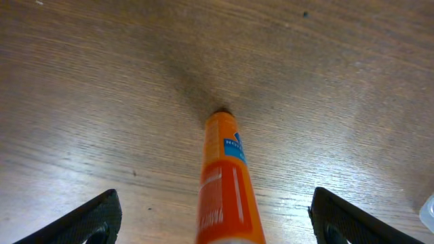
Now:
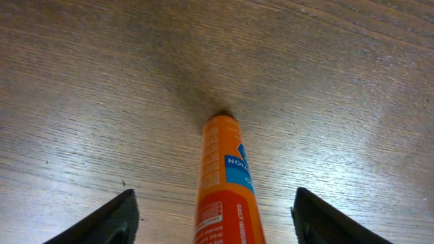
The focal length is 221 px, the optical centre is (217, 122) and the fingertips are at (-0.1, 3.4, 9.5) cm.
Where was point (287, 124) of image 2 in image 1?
[277, 120]
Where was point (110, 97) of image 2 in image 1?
[128, 95]
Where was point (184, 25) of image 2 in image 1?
[191, 37]
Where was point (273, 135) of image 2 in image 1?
[265, 130]
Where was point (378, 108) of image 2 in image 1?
[353, 106]
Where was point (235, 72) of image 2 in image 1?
[232, 75]
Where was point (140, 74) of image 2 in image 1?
[154, 76]
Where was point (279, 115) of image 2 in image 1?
[269, 112]
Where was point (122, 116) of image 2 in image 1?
[136, 113]
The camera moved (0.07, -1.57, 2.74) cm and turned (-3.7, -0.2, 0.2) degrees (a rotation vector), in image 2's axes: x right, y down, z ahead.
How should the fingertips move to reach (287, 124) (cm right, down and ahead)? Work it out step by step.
Same point in image 1: (277, 120)
Lens distortion: small
With the camera's turn undone = (277, 120) rotated by (3.7, 0.2, -0.2) degrees = (278, 105)
Parallax in y = 105 - 124 = -19 px
Pixels from centre = 105 - 122 = -17 px
Depth = (focal length * move down - pixels from centre * move ahead) / parallax = (221 * (-1.57) - (-17) * 2.74) / (-19) = (-346.97 - (-46.58)) / (-19) = -300.39 / (-19) = 15.8 cm
Right of the camera = (x - centre x) * depth / focal length = (287 - 217) * 15.8 / 221 = 5.0 cm
Down from the camera = (y - centre y) * depth / focal length = (124 - 122) * 15.8 / 221 = 0.1 cm
From the fingertips = (right, down, depth) - fingertips = (5.0, 0.1, 15.8) - (-0.1, 3.4, 9.5) = (5.1, -3.3, 6.3) cm
Would closing now pinch that exact spot? no
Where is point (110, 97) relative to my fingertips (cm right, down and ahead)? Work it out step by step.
Same point in image 1: (128, 95)
Lens distortion: small
With the camera's turn undone = (128, 95) rotated by (3.7, 0.2, -0.2) degrees = (128, 81)
Parallax in x = 128 - 110 = 18 px
Pixels from centre = 128 - 217 = -89 px
Depth = (focal length * move right - pixels from centre * move ahead) / parallax = (221 * 0.07 - (-89) * 2.74) / 18 = (15.47 - (-243.86)) / 18 = 259.33 / 18 = 14.4 cm
Right of the camera = (x - centre x) * depth / focal length = (110 - 217) * 14.4 / 221 = -7.0 cm
Down from the camera = (y - centre y) * depth / focal length = (97 - 122) * 14.4 / 221 = -1.6 cm
From the fingertips = (right, down, depth) - fingertips = (-7.0, -1.6, 14.4) - (-0.1, 3.4, 9.5) = (-6.9, -5.0, 4.9) cm
Would closing now pinch that exact spot? no
